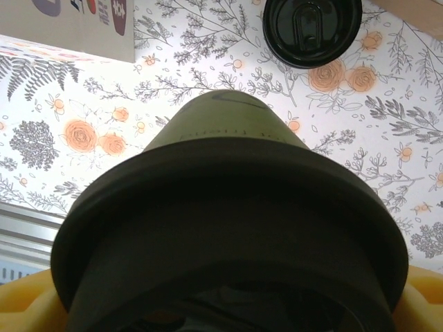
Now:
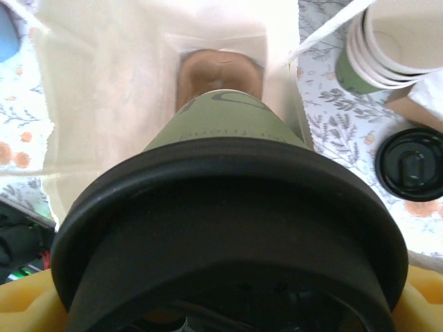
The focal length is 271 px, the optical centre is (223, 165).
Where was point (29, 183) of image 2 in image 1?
out of view
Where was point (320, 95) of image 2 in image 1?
out of view
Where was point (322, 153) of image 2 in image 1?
[202, 26]
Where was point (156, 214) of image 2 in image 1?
on the gripper
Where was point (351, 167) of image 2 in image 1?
[240, 39]
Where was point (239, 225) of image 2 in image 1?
on the gripper
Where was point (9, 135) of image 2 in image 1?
out of view
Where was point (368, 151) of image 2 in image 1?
[258, 15]
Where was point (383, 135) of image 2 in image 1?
out of view
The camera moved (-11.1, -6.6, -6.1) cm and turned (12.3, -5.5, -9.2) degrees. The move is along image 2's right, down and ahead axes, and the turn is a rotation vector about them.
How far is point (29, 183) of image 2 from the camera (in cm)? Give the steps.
In image 1: out of view, so can't triangulate
Depth by eye ≈ 44.3 cm
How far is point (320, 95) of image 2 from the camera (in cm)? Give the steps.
In image 1: out of view, so can't triangulate
Depth by eye ≈ 36.7 cm
